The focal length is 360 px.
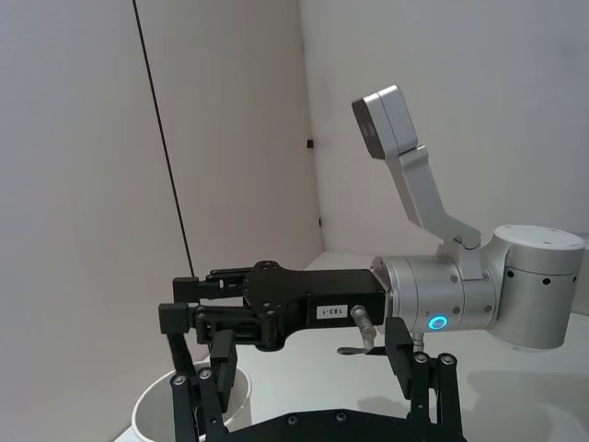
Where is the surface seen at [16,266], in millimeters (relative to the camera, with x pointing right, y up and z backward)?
(-238, -43, -305)

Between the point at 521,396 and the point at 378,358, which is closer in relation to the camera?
the point at 521,396

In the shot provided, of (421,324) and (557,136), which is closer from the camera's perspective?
(421,324)

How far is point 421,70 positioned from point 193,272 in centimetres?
50.4

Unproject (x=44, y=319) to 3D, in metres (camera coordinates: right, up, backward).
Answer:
(-0.227, -0.094, -0.324)

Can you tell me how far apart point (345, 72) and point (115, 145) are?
0.46m

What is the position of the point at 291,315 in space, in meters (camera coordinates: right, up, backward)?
(-0.003, -0.064, -0.234)

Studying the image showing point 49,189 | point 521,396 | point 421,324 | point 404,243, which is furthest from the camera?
point 404,243

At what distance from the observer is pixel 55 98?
0.33 metres

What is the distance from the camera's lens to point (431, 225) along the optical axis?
25.1 centimetres

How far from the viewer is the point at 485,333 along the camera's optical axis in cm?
49.3

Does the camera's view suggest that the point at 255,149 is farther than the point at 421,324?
Yes

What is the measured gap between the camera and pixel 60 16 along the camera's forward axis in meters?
0.33

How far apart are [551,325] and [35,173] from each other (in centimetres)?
42.9

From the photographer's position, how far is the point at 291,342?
0.52 meters

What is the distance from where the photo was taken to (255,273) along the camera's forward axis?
0.890 ft

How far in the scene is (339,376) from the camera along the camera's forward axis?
438 mm

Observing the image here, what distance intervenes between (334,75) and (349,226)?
309mm

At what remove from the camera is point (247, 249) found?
594 mm

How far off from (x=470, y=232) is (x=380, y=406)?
0.23 meters

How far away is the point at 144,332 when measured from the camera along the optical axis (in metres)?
0.42

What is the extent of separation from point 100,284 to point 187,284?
0.17 metres

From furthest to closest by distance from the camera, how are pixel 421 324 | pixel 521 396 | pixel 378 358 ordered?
pixel 378 358, pixel 521 396, pixel 421 324
